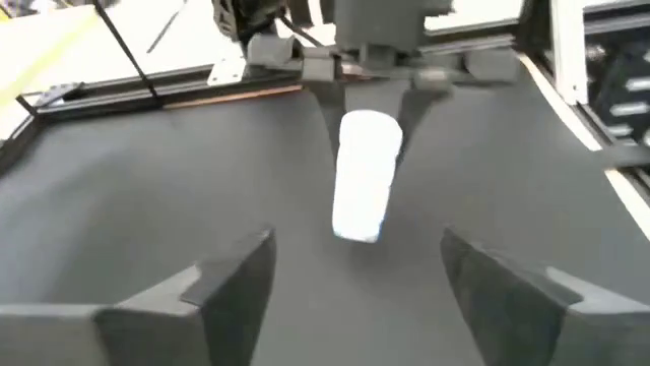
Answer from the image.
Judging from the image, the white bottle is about 9.4 cm long.
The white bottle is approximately 4.1 cm in width.
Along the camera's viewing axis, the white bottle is 22.2 cm out.
